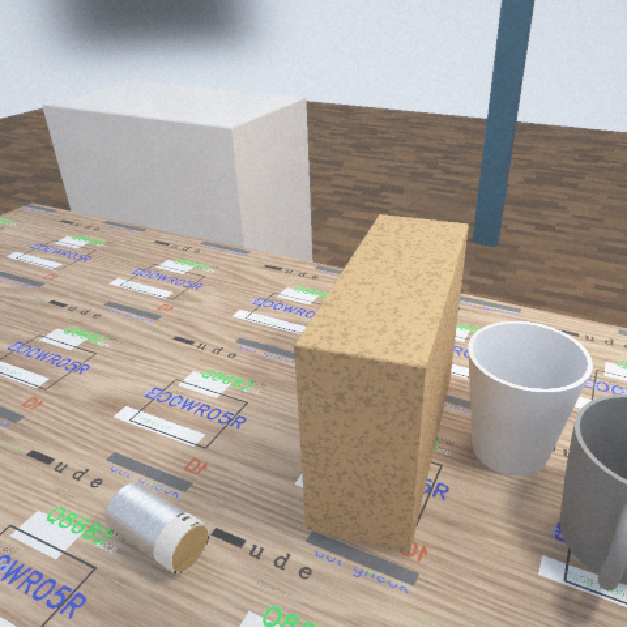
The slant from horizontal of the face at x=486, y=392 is 82 degrees.
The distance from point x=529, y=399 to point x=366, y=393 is 13 cm.
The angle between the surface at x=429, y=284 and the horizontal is 0 degrees.
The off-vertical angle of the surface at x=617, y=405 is 2 degrees.
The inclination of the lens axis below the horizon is 32 degrees.
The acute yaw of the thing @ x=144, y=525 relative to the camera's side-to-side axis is 36 degrees.
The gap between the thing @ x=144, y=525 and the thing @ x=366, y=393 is 6 cm.
